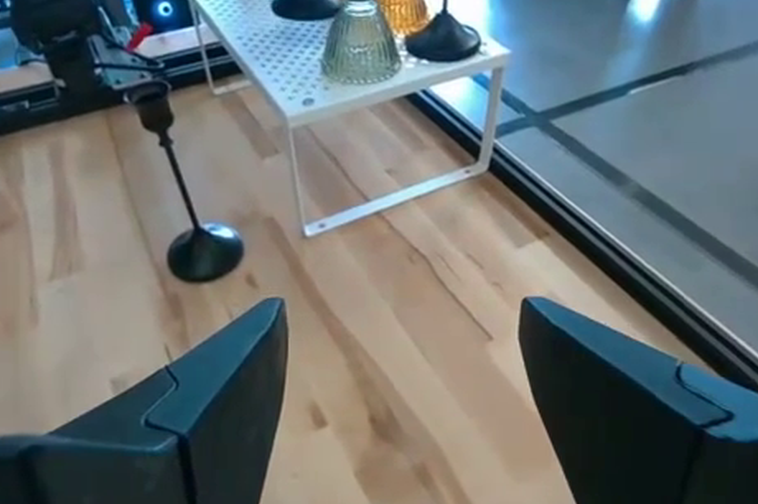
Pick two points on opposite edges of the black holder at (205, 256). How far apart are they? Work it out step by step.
Actual size ~ 17.3 cm
Edges: (148, 83), (213, 278)
Size in the image = sqrt((213 - 148)**2 + (278 - 83)**2) = 206 px
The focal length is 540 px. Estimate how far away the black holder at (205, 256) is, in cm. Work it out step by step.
Distance from the camera = focal length * actual size / size in the image = 540 * 17.3 / 206 = 45.3 cm
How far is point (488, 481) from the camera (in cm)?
34.6
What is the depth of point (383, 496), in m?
0.340
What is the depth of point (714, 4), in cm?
291.6
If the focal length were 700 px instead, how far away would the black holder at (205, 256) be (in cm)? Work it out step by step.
Distance from the camera = focal length * actual size / size in the image = 700 * 17.3 / 206 = 58.8 cm
